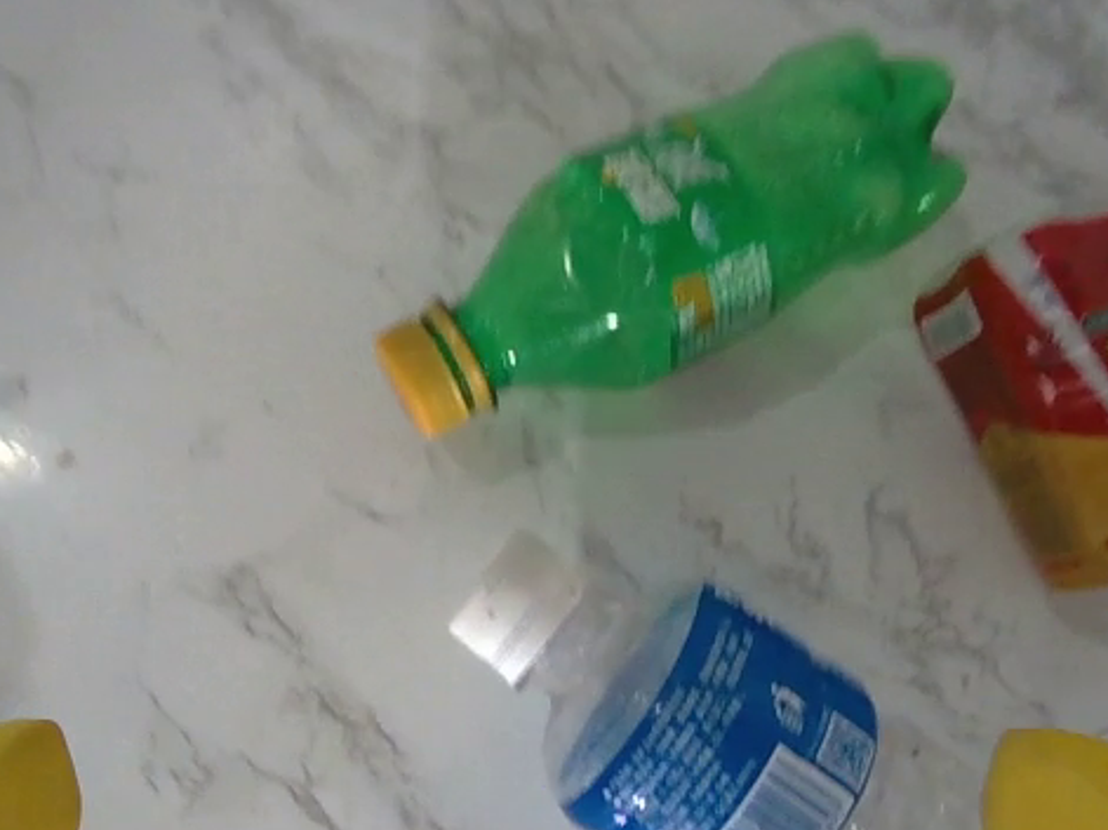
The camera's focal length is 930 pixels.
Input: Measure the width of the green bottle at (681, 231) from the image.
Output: It's about 5.7 cm across.
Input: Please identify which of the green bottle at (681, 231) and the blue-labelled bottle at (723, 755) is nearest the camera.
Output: It's the blue-labelled bottle.
